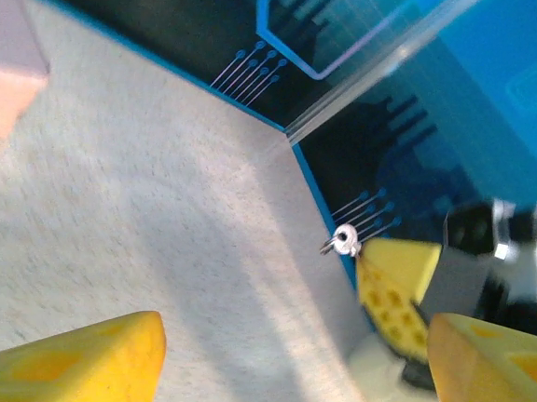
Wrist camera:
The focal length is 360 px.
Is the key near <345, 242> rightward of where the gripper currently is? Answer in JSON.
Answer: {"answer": true}
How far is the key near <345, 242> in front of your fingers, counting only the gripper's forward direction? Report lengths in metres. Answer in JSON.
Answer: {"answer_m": 0.096}
